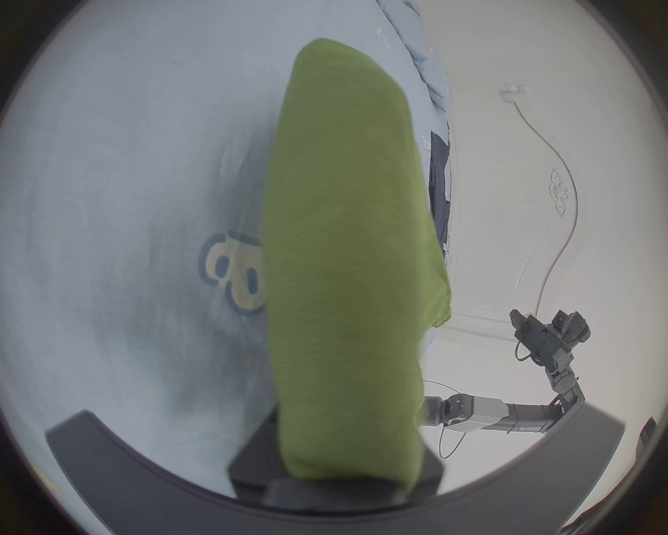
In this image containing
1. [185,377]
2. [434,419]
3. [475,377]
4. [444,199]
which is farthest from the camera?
[475,377]

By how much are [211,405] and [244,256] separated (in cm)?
7.9

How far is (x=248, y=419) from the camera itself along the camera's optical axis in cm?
8.2

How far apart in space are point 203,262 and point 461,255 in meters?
0.92

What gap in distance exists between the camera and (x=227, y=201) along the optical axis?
0.07 metres

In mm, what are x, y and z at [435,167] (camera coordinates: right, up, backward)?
(257, 253, -382)

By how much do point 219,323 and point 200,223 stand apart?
0.04 m

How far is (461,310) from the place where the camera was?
70.6 centimetres

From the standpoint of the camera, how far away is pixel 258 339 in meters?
0.09

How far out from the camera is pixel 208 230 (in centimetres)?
6.4

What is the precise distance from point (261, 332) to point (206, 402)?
47 millimetres

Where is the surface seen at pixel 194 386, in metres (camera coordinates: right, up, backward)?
(-0.064, -0.054, -0.061)

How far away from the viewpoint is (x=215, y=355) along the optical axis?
0.07m

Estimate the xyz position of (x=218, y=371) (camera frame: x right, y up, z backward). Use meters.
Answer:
(-0.055, -0.050, -0.070)

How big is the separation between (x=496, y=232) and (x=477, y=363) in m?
0.59

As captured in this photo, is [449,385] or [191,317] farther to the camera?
[449,385]

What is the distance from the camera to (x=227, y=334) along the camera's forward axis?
74 mm

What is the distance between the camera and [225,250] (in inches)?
2.79

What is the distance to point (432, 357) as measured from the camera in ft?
2.48

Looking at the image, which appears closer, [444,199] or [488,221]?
[444,199]

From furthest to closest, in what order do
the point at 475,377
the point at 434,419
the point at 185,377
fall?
the point at 475,377 → the point at 434,419 → the point at 185,377

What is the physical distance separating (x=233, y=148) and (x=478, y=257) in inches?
36.26

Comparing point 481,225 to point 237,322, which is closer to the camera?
point 237,322
